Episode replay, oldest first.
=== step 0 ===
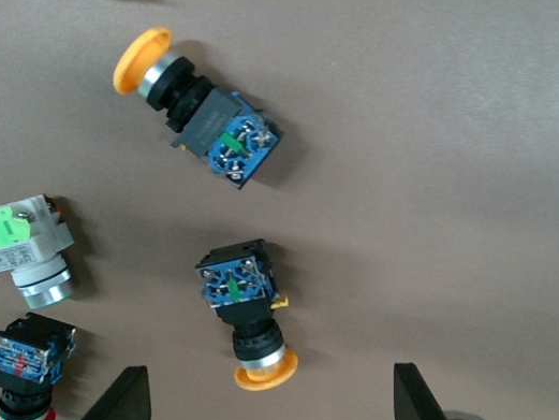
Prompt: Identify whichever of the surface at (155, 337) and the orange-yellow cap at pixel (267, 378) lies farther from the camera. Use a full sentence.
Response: Of the surface at (155, 337) and the orange-yellow cap at pixel (267, 378), the more remote from the camera is the surface at (155, 337).

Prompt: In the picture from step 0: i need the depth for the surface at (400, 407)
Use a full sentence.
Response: The surface at (400, 407) sits 5.3 in from the camera.

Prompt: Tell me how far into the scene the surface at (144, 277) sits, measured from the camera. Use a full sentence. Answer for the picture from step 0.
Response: From the lens, the surface at (144, 277) is about 10.3 in away.

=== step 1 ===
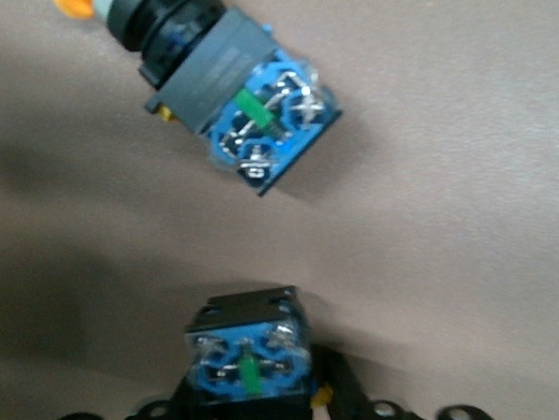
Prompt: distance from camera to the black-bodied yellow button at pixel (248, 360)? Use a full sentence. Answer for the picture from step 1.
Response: Looking through the camera, the black-bodied yellow button at pixel (248, 360) is about 4.7 in away.

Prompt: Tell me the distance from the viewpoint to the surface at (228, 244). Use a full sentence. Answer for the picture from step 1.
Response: Seen from the camera, the surface at (228, 244) lies at a depth of 5.8 in.

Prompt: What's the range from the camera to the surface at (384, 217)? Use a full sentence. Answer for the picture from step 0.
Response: Seen from the camera, the surface at (384, 217) lies at a depth of 9.0 in.

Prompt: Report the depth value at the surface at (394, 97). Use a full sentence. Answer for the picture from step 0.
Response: The surface at (394, 97) sits 8.4 in from the camera.

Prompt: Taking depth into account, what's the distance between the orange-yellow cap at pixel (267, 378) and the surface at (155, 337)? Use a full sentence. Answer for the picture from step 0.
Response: In the real scene, the orange-yellow cap at pixel (267, 378) and the surface at (155, 337) are separated by 3.3 in, point to point.

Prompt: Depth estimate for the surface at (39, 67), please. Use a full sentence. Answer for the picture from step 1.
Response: The z-distance from the camera to the surface at (39, 67) is 5.7 in.

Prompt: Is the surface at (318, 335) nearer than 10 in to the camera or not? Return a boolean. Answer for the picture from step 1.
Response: true

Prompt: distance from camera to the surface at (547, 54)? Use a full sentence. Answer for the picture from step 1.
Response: Seen from the camera, the surface at (547, 54) lies at a depth of 5.0 in.

